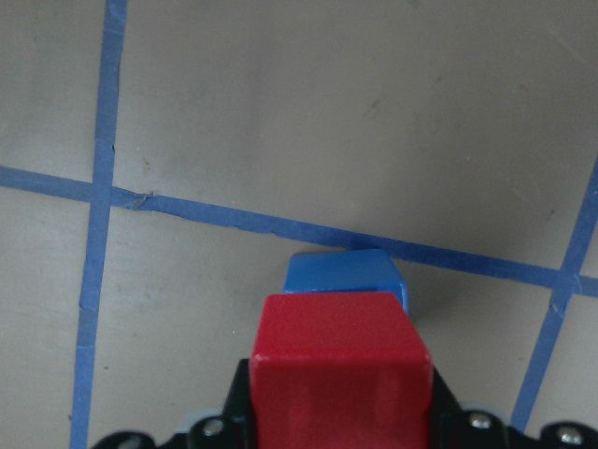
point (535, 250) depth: 0.22 m.
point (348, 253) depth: 0.21 m.
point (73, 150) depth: 0.21 m.
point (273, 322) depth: 0.14 m.
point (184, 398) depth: 0.24 m.
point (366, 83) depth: 0.20 m.
